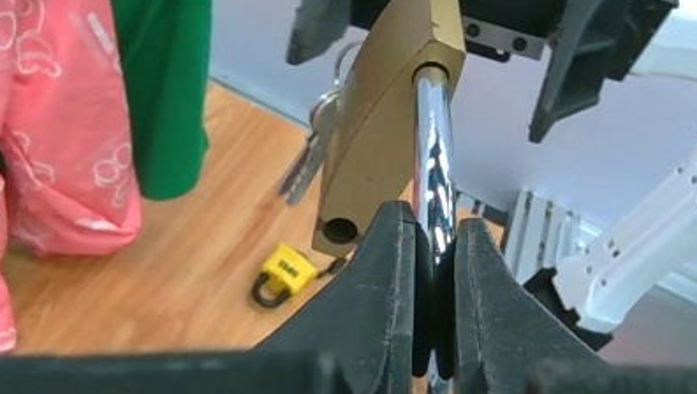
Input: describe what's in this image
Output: Dark gripper jaws are closed around the shiny shackle of a large brass-coloured lock with keys hanging by it, above a wood-look surface with a small yellow padlock and pink and green fabric, and a white robot arm is on the right.
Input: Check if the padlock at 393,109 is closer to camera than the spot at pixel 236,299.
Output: yes
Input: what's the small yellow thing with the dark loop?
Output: It's a small yellow padlock.
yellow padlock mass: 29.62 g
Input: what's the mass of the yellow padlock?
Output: 29.62 g
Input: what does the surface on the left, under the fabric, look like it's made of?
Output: It looks like wood or a wood-effect laminate.
